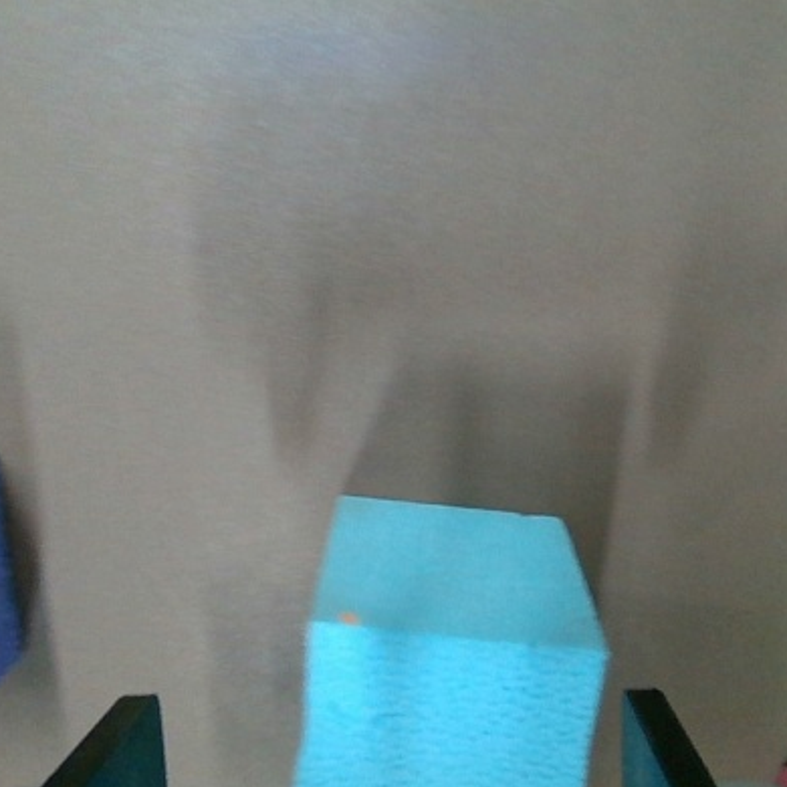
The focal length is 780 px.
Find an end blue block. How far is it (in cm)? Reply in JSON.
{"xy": [448, 660], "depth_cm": 13.8}
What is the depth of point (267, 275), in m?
0.187
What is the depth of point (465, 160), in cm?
18.0
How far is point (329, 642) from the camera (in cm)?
13.7
